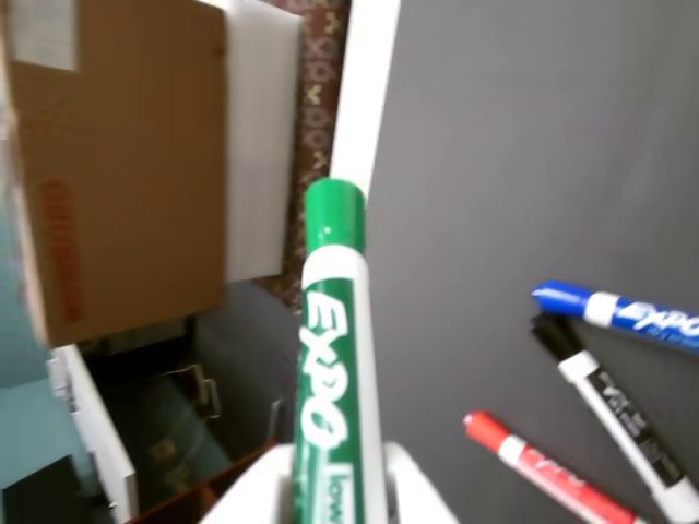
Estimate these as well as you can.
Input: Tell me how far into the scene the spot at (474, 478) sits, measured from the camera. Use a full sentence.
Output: The estimated depth of the spot at (474, 478) from the camera is 30.3 centimeters.
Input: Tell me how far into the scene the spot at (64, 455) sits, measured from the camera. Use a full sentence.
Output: The estimated depth of the spot at (64, 455) from the camera is 200.6 centimeters.
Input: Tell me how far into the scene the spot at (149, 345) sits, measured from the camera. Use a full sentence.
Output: The estimated depth of the spot at (149, 345) from the camera is 255.3 centimeters.
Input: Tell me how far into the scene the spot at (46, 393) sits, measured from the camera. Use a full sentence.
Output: The estimated depth of the spot at (46, 393) from the camera is 243.1 centimeters.
